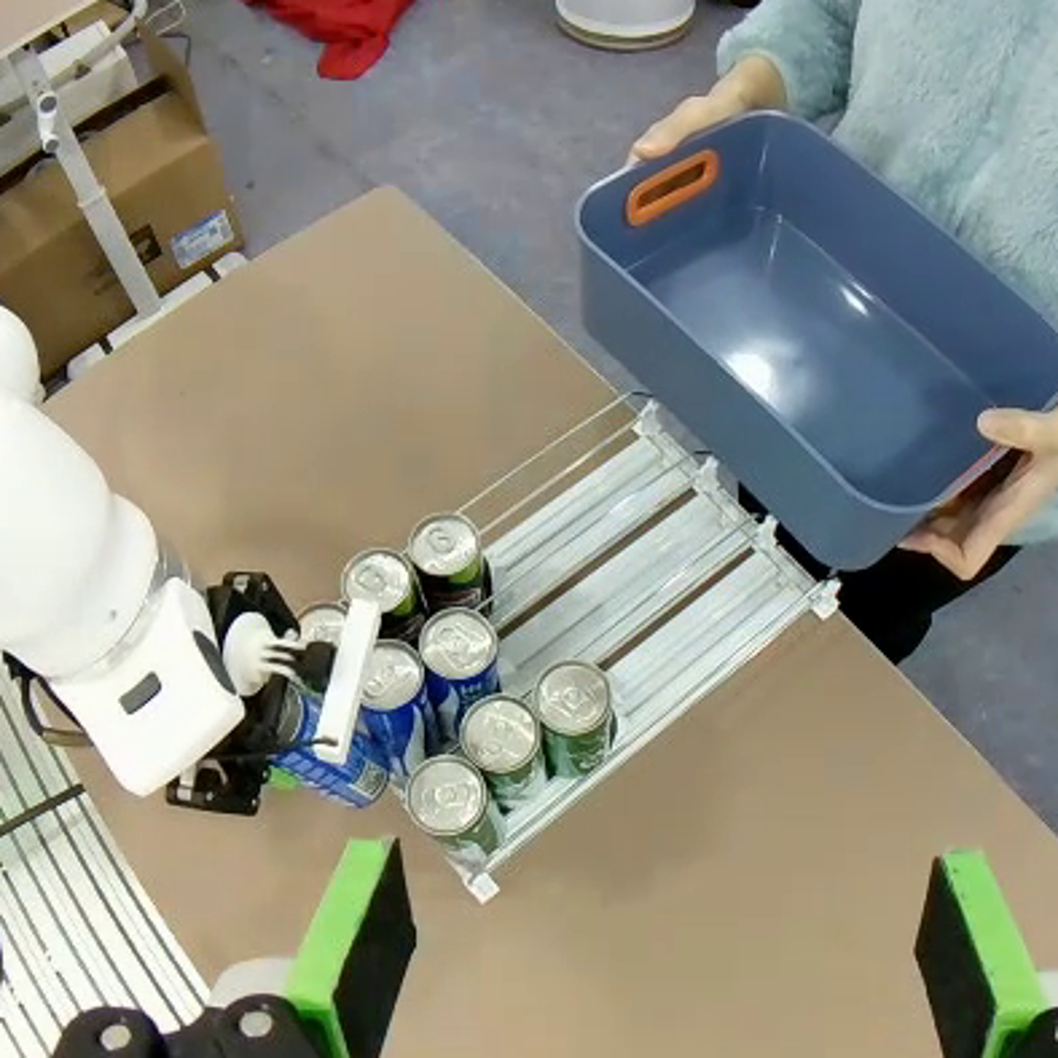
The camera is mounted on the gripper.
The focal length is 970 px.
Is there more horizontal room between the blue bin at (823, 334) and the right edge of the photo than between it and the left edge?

No.

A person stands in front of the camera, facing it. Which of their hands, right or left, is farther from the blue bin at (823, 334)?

Right.

